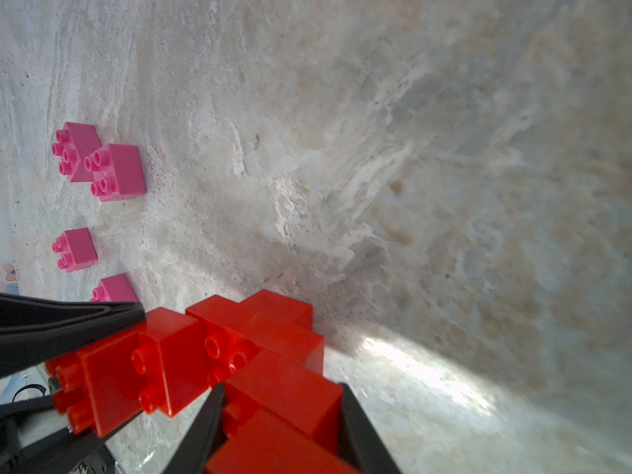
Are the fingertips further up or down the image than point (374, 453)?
up

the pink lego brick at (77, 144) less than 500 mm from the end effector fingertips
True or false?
true

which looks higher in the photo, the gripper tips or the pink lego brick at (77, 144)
the pink lego brick at (77, 144)

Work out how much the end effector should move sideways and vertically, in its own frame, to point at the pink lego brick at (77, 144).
left: 162 mm, then up: 58 mm

